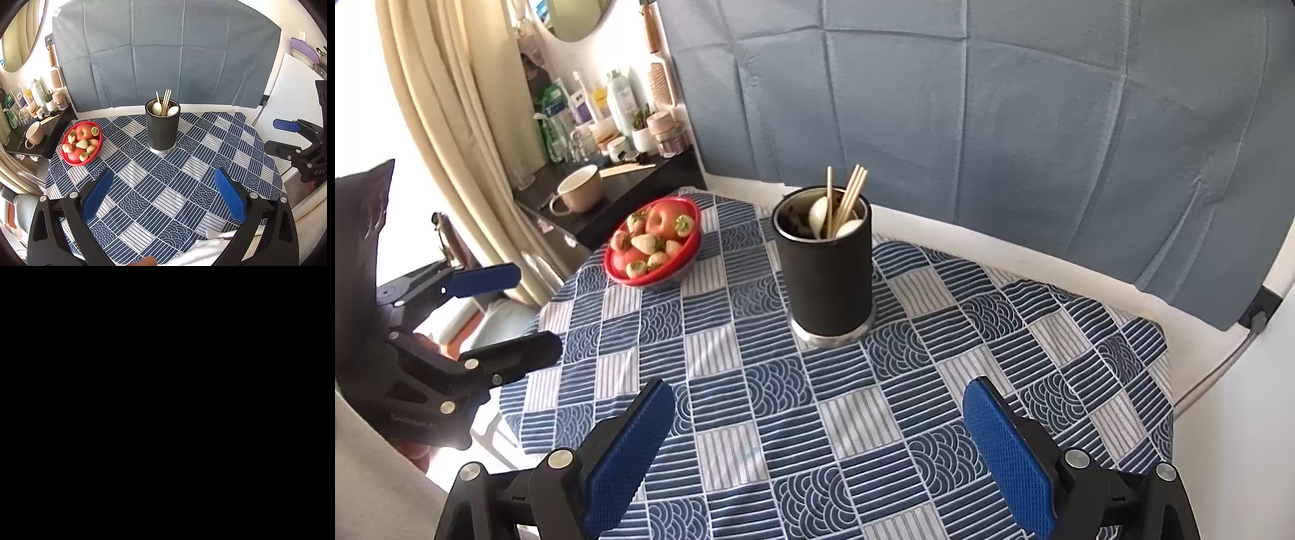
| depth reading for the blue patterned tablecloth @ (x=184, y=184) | 0.367 m |
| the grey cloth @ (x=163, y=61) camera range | 0.470 m |
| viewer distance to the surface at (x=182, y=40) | 0.405 m |
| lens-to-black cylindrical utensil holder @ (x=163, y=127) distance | 0.358 m |
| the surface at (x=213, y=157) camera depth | 0.440 m |
